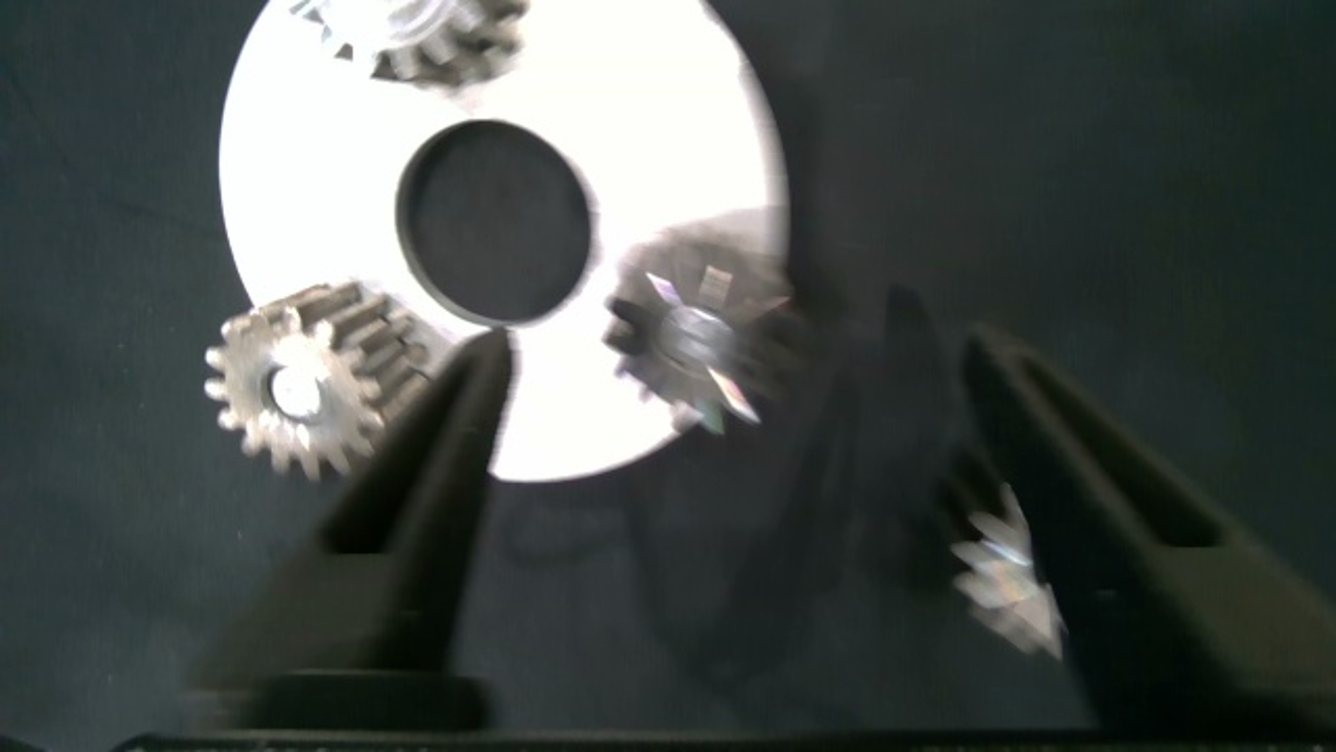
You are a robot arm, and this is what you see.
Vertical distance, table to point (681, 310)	2.6 cm.
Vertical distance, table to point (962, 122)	0.0 cm.
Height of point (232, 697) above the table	12.3 cm.
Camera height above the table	17.0 cm.
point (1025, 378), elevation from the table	6.6 cm.
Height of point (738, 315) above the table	2.8 cm.
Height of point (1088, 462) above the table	8.4 cm.
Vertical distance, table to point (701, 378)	2.9 cm.
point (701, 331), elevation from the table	2.8 cm.
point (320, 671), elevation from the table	12.0 cm.
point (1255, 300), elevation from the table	0.0 cm.
